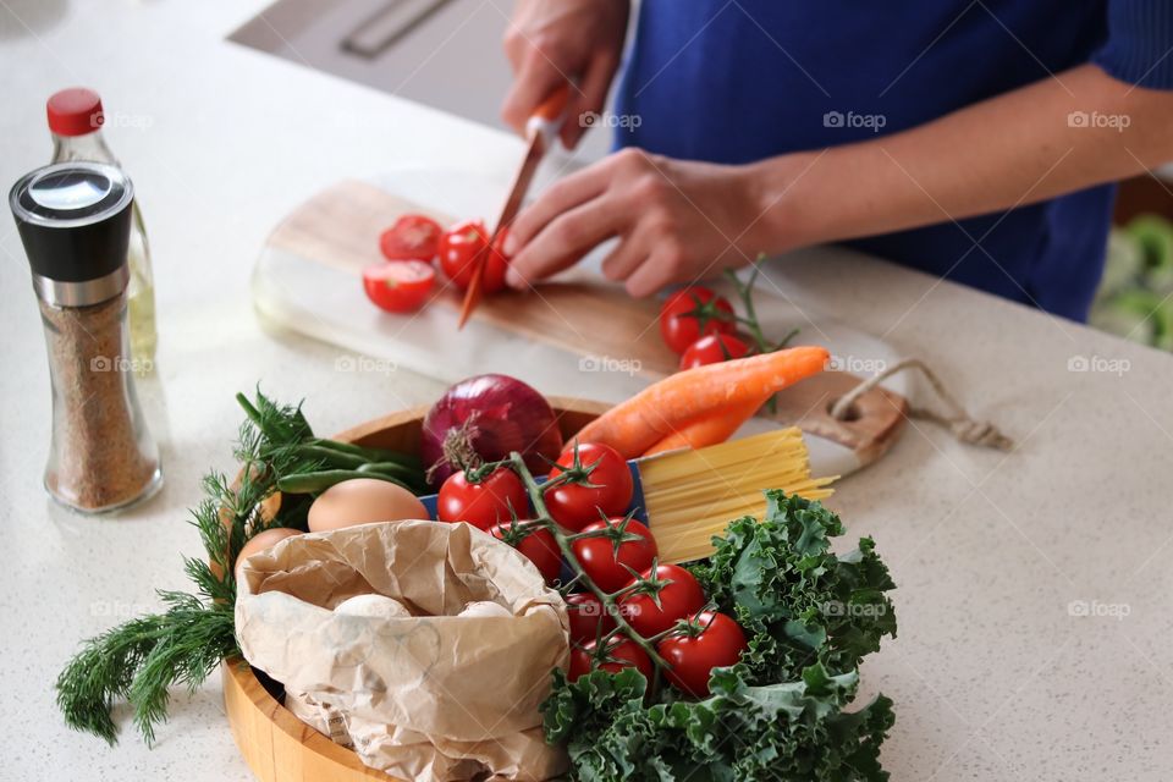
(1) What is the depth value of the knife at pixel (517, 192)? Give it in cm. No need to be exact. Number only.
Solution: 125
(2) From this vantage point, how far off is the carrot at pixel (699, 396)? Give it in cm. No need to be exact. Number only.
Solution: 104
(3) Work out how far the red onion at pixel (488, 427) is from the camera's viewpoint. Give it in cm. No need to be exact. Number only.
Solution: 102
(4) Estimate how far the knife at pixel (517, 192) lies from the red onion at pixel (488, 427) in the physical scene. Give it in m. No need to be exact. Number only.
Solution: 0.28
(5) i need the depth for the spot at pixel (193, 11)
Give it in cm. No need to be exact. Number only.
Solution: 149
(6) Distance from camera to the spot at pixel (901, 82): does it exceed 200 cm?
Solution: no
